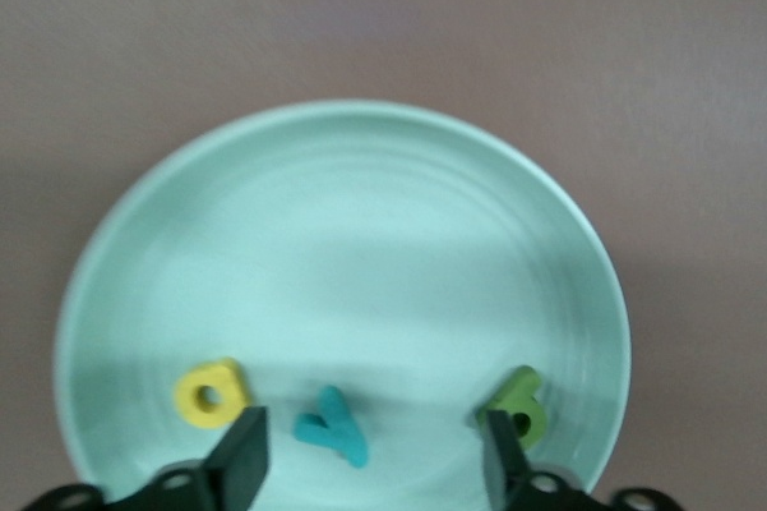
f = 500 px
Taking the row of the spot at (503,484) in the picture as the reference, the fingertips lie above it.
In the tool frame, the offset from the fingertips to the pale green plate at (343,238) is 1.4 cm to the left, 6.2 cm up and 2.5 cm forward.
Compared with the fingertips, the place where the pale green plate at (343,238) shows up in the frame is higher.
